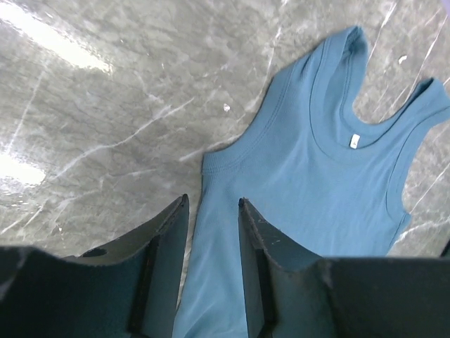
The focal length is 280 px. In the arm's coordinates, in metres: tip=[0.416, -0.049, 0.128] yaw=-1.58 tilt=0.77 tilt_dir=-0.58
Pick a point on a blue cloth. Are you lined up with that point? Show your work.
Blue cloth: pixel (330, 193)
Going straight down, the gripper lands at: (158, 161)
Offset right in the image ≈ 0.222 m
Offset up in the image ≈ -0.065 m
Image right, in the arm's axes = (cos(yaw), sin(yaw)) = (cos(-1.58), sin(-1.58)) = (-0.009, -1.000)
Image up, in the arm's axes = (-sin(yaw), cos(yaw)) = (1.000, -0.009)
Move = offset right × image right + offset up × image up = 0.222 × (-0.009, -1.000) + (-0.065) × (1.000, -0.009) = (-0.067, -0.221) m
Target = tip + move = (0.416, -0.049) + (-0.067, -0.221) = (0.349, -0.270) m
Length of the move = √((-0.067)² + (-0.221)²) = 0.231 m
Lined up (within 0.02 m)? 0.231 ≥ 0.02, so no
